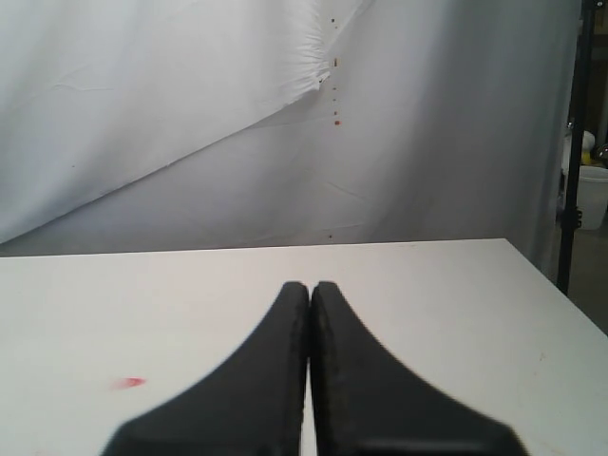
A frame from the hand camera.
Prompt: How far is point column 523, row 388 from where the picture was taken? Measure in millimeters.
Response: about 423 mm

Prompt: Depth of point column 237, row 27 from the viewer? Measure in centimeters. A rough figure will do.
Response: about 83 cm

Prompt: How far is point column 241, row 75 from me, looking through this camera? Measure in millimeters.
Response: about 856 mm

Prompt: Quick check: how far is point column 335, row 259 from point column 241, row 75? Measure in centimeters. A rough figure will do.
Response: about 40 cm

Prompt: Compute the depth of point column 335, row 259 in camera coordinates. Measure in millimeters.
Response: about 672 mm

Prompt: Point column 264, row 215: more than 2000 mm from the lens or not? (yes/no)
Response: no

